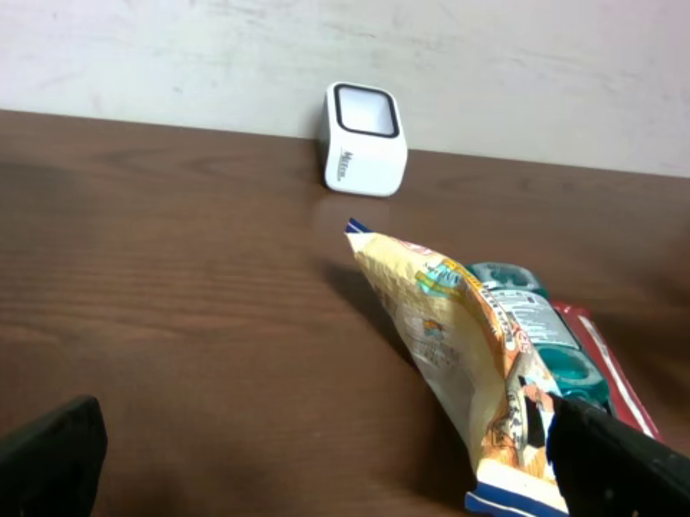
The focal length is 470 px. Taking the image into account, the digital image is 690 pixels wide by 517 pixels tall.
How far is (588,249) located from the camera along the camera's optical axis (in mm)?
553

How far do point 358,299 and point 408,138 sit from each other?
36.0 cm

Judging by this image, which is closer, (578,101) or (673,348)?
(673,348)

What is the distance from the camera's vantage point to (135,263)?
351 mm

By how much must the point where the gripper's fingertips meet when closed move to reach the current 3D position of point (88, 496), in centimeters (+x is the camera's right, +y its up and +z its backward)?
(-4.5, -1.3, 0.7)

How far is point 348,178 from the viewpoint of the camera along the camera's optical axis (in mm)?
511

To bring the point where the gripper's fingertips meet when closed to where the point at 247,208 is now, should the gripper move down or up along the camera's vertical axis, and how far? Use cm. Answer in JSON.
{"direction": "up", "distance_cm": 8.2}

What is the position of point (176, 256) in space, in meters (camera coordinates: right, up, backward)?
(-0.136, 0.002, -0.370)

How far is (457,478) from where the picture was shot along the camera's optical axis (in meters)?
0.27

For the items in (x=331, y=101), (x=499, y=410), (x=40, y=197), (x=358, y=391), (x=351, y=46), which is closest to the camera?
(x=499, y=410)

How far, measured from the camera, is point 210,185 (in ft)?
1.54

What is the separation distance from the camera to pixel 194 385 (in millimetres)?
278

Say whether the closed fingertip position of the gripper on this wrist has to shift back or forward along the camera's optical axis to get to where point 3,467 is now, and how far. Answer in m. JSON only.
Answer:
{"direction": "back", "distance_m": 0.029}

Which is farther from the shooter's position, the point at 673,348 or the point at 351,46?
the point at 351,46

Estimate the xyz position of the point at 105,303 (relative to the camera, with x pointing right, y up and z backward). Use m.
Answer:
(-0.165, -0.031, -0.312)

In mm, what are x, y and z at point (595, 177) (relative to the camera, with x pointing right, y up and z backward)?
(403, 131, -767)

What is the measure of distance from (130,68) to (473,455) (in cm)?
52.4

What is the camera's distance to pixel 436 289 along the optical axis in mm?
280

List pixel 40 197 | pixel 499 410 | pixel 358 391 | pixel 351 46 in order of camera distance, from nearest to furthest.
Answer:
1. pixel 499 410
2. pixel 358 391
3. pixel 40 197
4. pixel 351 46

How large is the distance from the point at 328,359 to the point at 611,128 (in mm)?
679

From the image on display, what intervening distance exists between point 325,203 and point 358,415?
0.26 meters

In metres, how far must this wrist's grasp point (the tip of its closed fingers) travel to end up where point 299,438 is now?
0.19

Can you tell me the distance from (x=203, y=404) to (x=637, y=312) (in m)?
0.42

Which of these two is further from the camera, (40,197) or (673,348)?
(673,348)

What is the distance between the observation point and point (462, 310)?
268 mm

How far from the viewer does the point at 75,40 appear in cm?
48.1

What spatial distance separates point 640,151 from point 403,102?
0.46 meters
